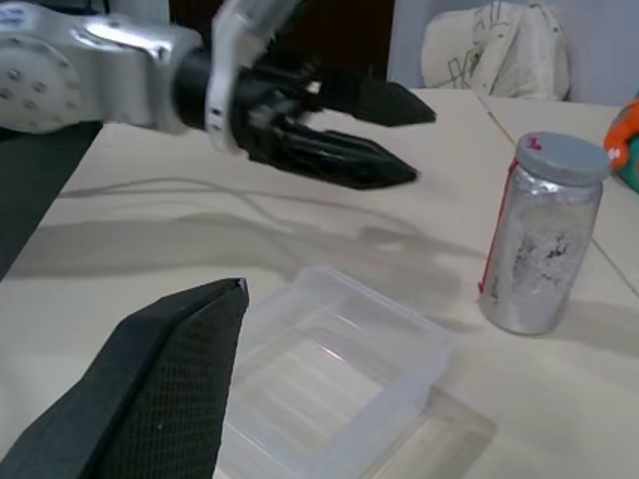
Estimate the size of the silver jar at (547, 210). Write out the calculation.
Actual size ≈ 12.2 cm
Endpoints: (514, 332), (568, 136)
Apparent size = √((568 − 514)² + (332 − 136)²) = 203 px
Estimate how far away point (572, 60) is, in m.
1.336
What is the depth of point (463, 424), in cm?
30.1
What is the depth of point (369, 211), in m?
0.471
